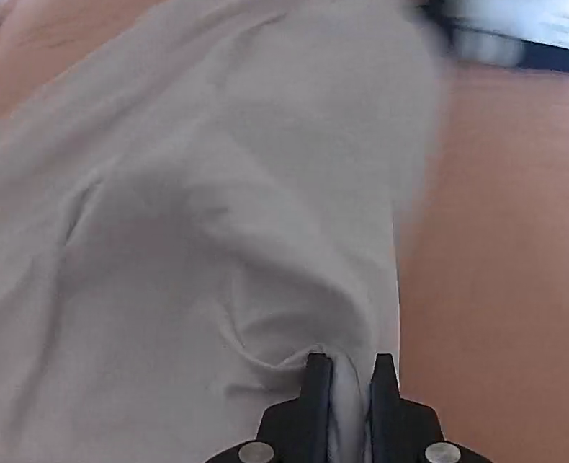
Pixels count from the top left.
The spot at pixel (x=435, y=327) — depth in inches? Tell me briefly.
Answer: I'd estimate 7.3 inches.
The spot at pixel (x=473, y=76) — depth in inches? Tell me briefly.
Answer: I'd estimate 10.9 inches.
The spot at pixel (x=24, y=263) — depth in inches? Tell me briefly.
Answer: I'd estimate 8.6 inches.
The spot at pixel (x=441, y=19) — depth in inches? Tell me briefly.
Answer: I'd estimate 11.4 inches.
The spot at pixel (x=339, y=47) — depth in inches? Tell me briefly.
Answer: I'd estimate 10.7 inches.
